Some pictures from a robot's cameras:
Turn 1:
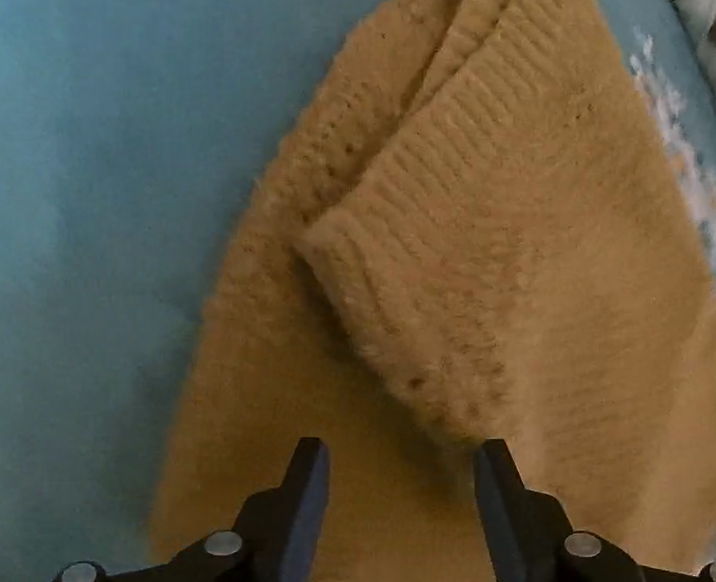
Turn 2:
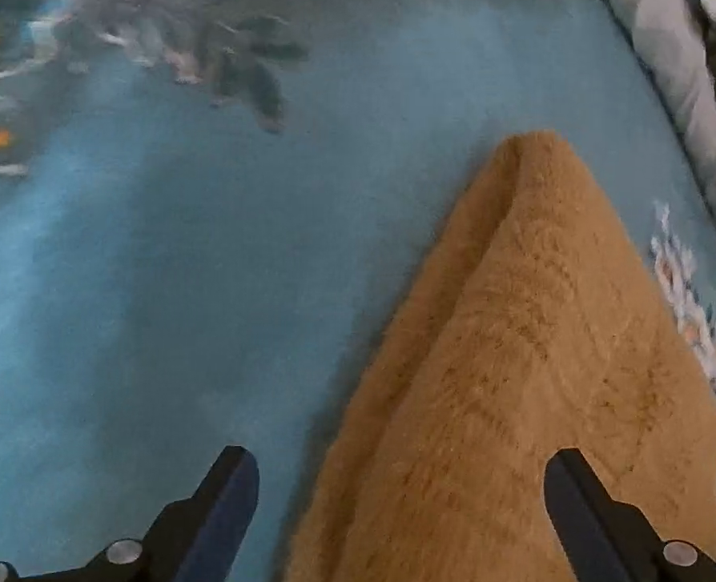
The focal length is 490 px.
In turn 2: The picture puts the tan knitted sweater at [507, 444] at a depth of 0.13 m.
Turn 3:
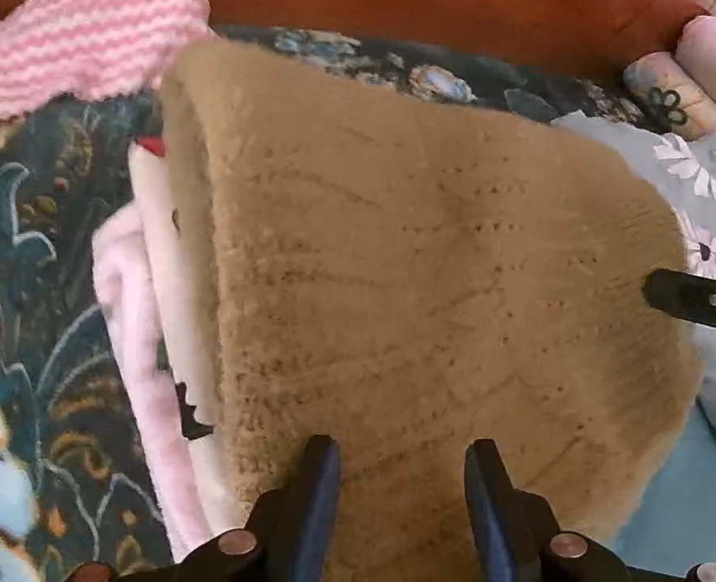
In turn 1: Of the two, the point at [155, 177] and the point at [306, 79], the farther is the point at [306, 79].
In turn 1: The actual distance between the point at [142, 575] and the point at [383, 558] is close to 0.12 m.
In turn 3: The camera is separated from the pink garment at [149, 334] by 0.15 m.
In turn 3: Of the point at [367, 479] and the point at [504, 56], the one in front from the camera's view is the point at [367, 479].
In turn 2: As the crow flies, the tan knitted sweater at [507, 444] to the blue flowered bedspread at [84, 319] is 0.13 m.
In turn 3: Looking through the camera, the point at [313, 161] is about 0.14 m away.
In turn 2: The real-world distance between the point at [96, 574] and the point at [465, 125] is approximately 0.23 m.
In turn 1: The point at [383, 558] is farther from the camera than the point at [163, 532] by 0.03 m.
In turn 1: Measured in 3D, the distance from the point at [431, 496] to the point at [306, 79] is 0.16 m.
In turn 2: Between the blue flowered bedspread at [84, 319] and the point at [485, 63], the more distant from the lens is the point at [485, 63].
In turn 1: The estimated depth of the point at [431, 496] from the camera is 0.16 m.
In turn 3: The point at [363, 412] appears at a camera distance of 0.12 m.
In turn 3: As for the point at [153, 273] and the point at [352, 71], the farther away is the point at [352, 71].
